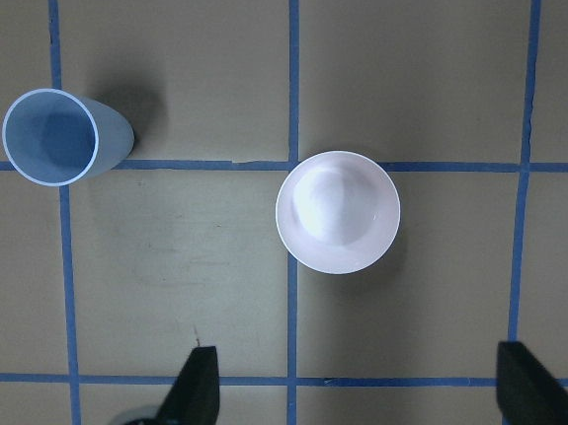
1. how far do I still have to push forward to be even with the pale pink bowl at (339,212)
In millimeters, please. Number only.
315
